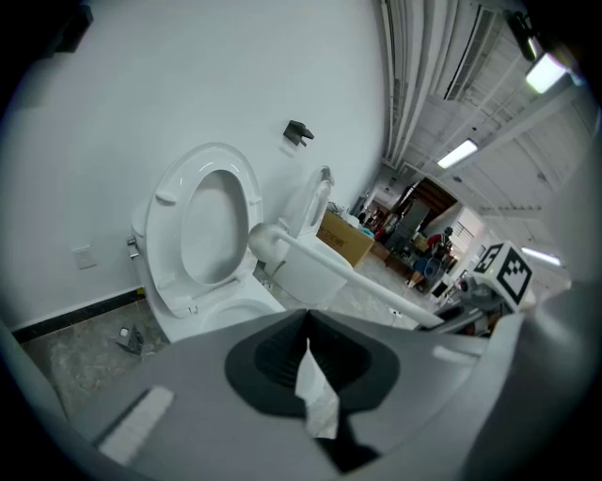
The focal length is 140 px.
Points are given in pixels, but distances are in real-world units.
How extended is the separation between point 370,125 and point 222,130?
83.96 inches

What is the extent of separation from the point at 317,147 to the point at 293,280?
1.123 metres

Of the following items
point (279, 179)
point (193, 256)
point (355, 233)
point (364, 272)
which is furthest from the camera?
point (364, 272)

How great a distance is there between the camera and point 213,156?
27.0 cm

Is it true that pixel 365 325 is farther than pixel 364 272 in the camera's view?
No

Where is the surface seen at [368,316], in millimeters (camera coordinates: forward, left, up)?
(1371, -688, -835)

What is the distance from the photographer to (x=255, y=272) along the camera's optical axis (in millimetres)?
1175

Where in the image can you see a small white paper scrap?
(315,389)

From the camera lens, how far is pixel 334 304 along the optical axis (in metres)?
1.314

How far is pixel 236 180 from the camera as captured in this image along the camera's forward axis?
35.5 cm

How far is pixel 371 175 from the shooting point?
372.3cm

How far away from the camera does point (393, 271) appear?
3297mm

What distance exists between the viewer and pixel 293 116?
0.692 meters

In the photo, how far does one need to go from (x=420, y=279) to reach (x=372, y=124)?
3.444 metres

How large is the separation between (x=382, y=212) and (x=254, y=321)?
572.8cm

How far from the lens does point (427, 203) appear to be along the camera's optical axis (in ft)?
12.674

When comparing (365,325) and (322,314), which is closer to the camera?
(365,325)

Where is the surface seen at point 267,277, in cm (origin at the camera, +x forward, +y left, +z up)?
(120.2, 33.0, -33.2)
